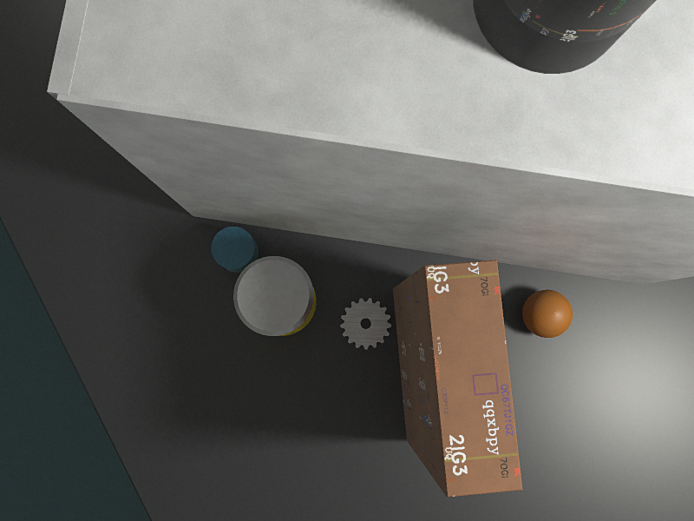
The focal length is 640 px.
### How far away does the cylinder at [234, 248] sit from the point where this was shot? In centimeters, please. A rough figure will do. Use a full sentence.
From where the picture was taken, the cylinder at [234, 248] is about 66 cm away.

### Distance between the can at [274, 296] and the cylinder at [234, 248] please
In centimeters, please. A rough figure will do. Use a full sentence.
The distance from the can at [274, 296] to the cylinder at [234, 248] is 10 cm.

### distance from camera to the ball at [547, 313]? In centimeters, please. A rough figure will do. Use a full sentence.
The distance from the camera to the ball at [547, 313] is 65 cm.

### How far is the can at [274, 296] from me, looking through this camera? In centimeters, please. A rough figure will do. Use a full sentence.
The distance from the camera to the can at [274, 296] is 58 cm.

### Check: the point at [253, 293] nearer than 30 cm to camera? True or false?
false

